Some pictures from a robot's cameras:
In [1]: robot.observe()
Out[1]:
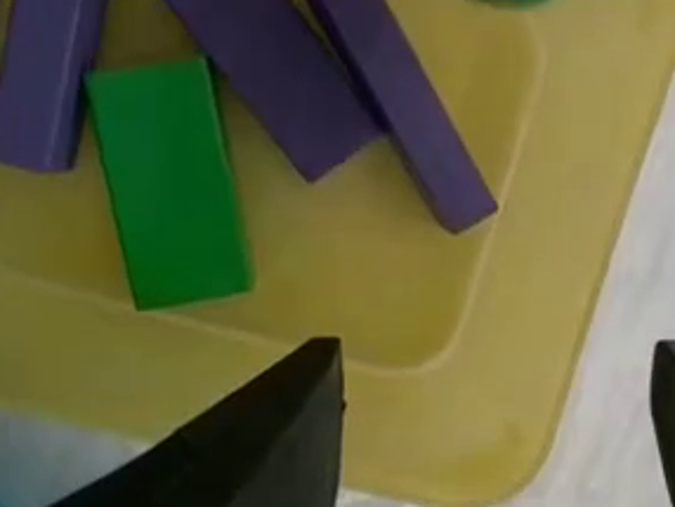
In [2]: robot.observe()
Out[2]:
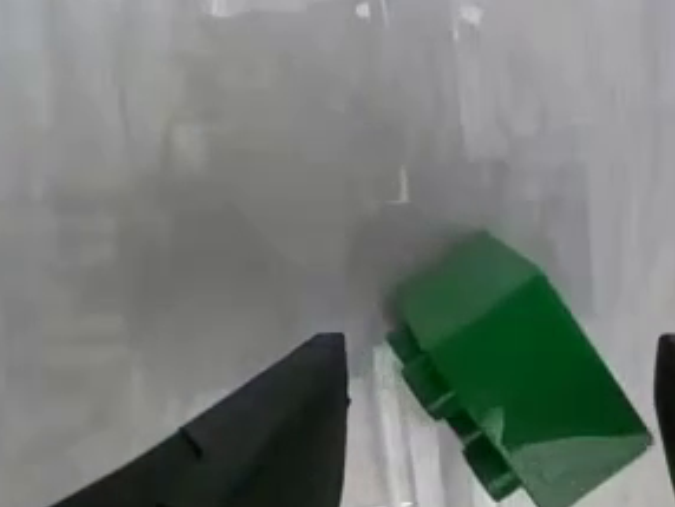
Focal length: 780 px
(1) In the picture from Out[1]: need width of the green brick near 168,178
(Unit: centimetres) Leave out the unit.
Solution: 3.0
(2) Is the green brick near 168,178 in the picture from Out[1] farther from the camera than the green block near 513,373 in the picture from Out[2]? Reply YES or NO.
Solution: YES
